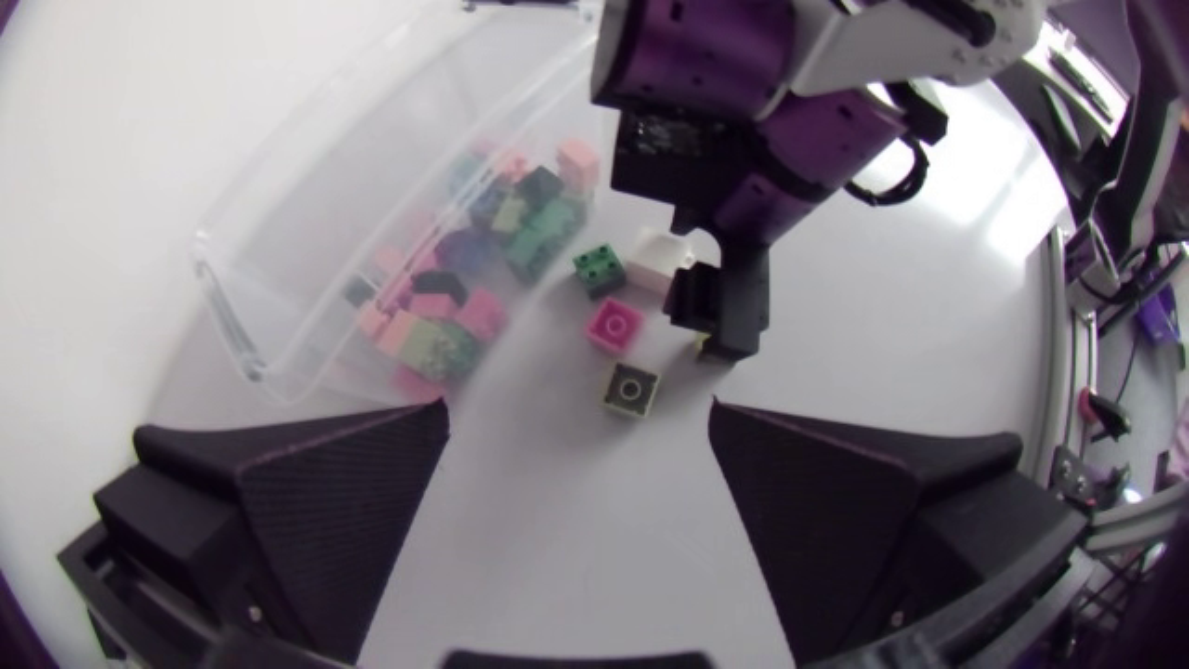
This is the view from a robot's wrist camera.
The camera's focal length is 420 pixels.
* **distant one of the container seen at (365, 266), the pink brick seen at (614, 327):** the pink brick
